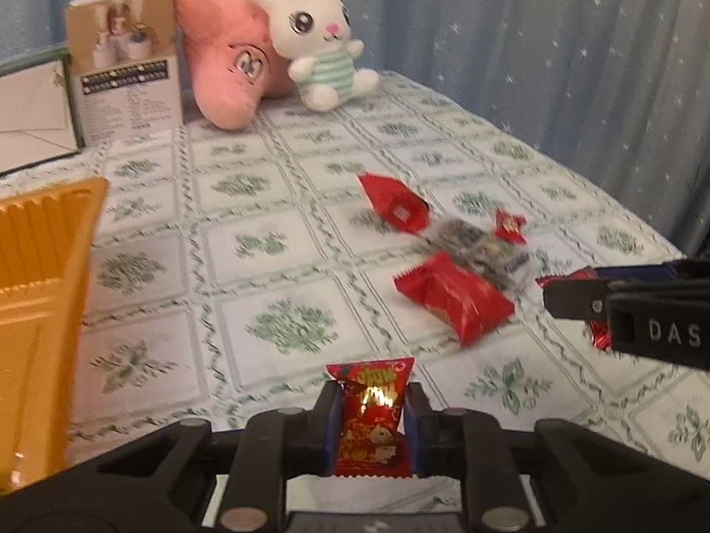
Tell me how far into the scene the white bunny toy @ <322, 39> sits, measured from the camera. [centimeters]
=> 49.5 cm.
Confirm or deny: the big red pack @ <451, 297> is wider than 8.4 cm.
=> No.
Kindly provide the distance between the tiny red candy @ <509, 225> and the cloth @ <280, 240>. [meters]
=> 0.183 m.
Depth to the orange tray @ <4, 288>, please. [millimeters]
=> 263 mm.
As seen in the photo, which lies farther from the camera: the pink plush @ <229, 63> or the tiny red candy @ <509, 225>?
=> The pink plush.
